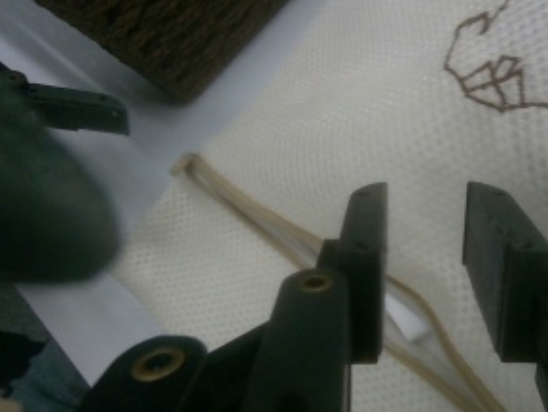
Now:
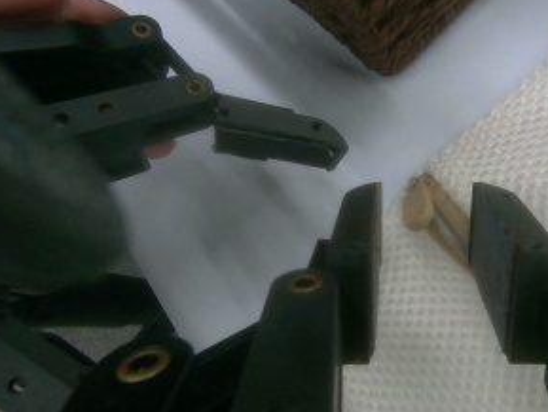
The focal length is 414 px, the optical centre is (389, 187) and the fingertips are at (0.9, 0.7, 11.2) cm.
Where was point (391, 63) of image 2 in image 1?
[181, 92]
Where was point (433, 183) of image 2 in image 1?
[204, 163]
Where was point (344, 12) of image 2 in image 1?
[130, 58]
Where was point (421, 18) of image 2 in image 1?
[195, 63]
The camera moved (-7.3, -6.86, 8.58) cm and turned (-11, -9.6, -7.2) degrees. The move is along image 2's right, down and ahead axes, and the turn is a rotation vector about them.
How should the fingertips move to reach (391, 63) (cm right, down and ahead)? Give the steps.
Match in image 1: (181, 92)
Lens distortion: small
Corrected for the turn = (181, 92) rotated by (11, 9.6, 7.2) degrees = (269, -9)
Disparity in x = 269 - 391 = -122 px
Pixels from centre = 269 - 389 = -120 px
Depth = (focal length · move right - pixels from centre · move ahead) / disparity = (414 · (-7.3) - (-120) · 8.58) / (-122) = (-3022.2 - (-1029.6)) / (-122) = -1992.6 / (-122) = 16.3 cm
Right of the camera = (x - centre x) · depth / focal length = (391 - 389) · 16.3 / 414 = 0.1 cm
Down from the camera = (y - centre y) · depth / focal length = (63 - 187) · 16.3 / 414 = -4.9 cm
Offset = (right, down, depth) - fingertips = (0.1, -4.9, 16.3) - (0.9, 0.7, 11.2) = (-0.8, -5.6, 5.1) cm
Would the fingertips close on that exact spot? no
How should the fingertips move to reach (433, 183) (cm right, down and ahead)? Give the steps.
Match in image 1: (204, 163)
Lens distortion: small
Corrected for the turn = (204, 163) rotated by (11, 9.6, 7.2) degrees = (287, 67)
Disparity in x = 287 - 433 = -146 px
Pixels from centre = 287 - 389 = -102 px
Depth = (focal length · move right - pixels from centre · move ahead) / disparity = (414 · (-7.3) - (-102) · 8.58) / (-146) = (-3022.2 - (-875.16)) / (-146) = -2147.04 / (-146) = 14.7 cm
Right of the camera = (x - centre x) · depth / focal length = (433 - 389) · 14.7 / 414 = 1.6 cm
Down from the camera = (y - centre y) · depth / focal length = (183 - 187) · 14.7 / 414 = -0.1 cm
Offset = (right, down, depth) - fingertips = (1.6, -0.1, 14.7) - (0.9, 0.7, 11.2) = (0.7, -0.8, 3.5) cm
Would the fingertips close on that exact spot? no
